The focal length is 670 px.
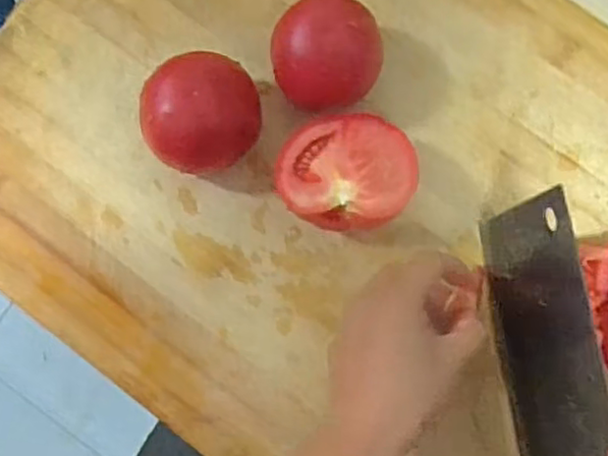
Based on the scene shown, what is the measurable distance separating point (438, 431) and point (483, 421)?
2.8 centimetres

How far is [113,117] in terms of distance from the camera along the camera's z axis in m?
0.431

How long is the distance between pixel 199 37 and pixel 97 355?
0.215 m

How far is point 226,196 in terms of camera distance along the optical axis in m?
0.424

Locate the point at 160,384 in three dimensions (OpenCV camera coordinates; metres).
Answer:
(-0.089, 0.097, 0.406)

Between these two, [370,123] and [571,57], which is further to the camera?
[571,57]

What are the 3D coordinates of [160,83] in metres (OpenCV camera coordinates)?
(-0.082, -0.082, 0.379)

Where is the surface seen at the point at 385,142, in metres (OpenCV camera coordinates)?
(0.046, -0.048, 0.391)

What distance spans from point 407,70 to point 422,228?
10.0 cm

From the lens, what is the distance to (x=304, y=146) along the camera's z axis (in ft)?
1.284

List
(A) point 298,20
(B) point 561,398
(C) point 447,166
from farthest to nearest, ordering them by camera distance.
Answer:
(C) point 447,166 → (A) point 298,20 → (B) point 561,398

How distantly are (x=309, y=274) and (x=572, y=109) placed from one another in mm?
192

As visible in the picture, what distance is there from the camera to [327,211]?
0.380m

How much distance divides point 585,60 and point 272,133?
20.0cm

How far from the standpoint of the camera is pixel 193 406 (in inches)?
15.86

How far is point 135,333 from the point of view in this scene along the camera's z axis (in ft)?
1.337

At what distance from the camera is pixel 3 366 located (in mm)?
1168

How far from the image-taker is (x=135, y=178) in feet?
1.394

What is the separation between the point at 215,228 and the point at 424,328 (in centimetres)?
15.0

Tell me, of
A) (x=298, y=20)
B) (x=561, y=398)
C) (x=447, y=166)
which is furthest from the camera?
(x=447, y=166)

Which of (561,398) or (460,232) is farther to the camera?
(460,232)

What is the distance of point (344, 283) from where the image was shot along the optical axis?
0.416 metres

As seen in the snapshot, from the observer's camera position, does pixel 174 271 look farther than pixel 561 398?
Yes
